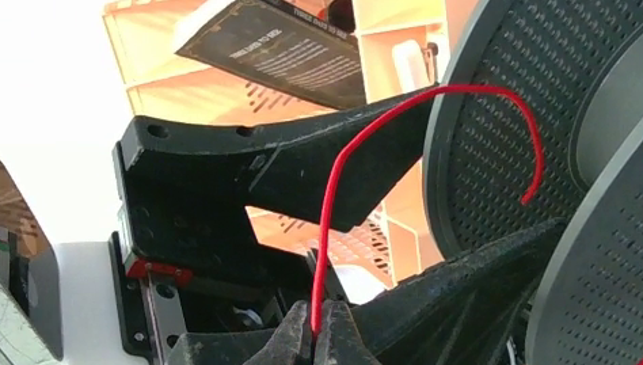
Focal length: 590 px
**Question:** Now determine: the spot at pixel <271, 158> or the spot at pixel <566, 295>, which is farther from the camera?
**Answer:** the spot at pixel <271, 158>

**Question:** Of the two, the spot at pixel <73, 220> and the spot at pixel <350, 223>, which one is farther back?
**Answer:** the spot at pixel <73, 220>

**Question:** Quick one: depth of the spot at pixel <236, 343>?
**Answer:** about 14.8 cm

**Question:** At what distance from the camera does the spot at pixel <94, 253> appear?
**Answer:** about 18.9 cm

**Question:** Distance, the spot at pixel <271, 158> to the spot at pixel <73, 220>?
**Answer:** about 56.2 cm

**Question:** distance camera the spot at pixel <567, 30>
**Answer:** about 17.3 cm

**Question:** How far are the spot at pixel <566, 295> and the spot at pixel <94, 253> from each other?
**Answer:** about 14.1 cm

